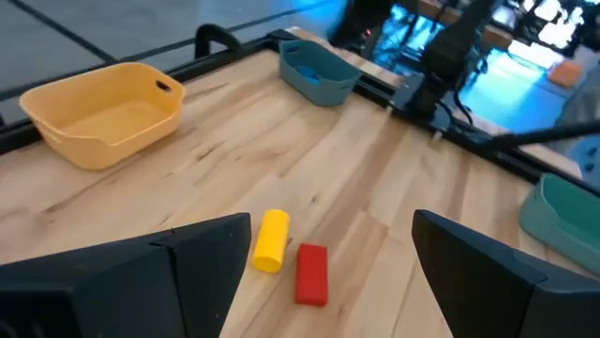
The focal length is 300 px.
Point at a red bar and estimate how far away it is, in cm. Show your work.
Pixel: (311, 273)
Edges: (312, 244), (312, 304)
Size in the image = 304 - 244 = 60 px
Actual size ~ 6.1 cm
Depth = focal length * actual size / size in the image = 300 * 6.1 / 60 = 30.5 cm
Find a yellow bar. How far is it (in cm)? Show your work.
Pixel: (272, 239)
Edges: (265, 271), (279, 209)
Size in the image = sqrt((279 - 265)**2 + (271 - 209)**2) = 64 px
Actual size ~ 6.7 cm
Depth = focal length * actual size / size in the image = 300 * 6.7 / 64 = 31.4 cm
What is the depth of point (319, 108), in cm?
56.3
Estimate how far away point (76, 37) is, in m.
2.004
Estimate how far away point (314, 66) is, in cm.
61.2
